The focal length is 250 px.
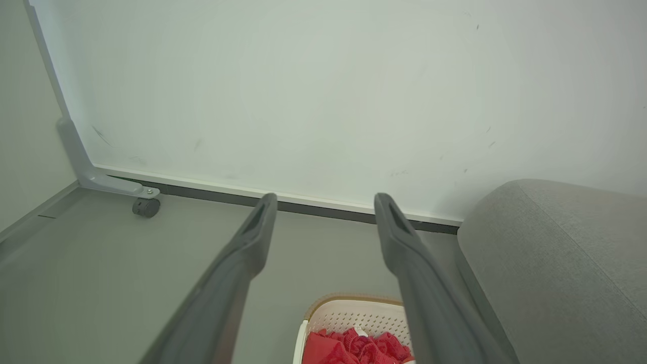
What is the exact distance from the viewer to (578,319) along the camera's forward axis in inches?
13.91

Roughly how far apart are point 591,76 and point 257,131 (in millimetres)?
810

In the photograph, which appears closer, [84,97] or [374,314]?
[374,314]

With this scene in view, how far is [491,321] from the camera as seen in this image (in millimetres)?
510

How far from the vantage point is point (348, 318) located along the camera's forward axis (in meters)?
0.459

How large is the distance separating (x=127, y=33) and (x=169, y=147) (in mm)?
261

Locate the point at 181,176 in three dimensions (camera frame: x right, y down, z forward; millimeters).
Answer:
(-408, -45, 675)

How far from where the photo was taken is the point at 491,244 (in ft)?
1.770

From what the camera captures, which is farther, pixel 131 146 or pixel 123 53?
pixel 131 146

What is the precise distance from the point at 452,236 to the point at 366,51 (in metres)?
0.633

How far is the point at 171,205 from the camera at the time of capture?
0.680m

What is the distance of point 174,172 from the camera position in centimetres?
66.7

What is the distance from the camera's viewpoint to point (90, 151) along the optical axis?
61.9 cm

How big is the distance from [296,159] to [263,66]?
0.233m

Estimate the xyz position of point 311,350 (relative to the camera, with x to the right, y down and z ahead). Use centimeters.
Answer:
(-2.6, 27.3, 41.3)

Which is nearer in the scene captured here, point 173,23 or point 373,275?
point 173,23

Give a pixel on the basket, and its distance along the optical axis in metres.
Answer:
[354,313], 0.454 metres

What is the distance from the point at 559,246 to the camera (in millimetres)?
416
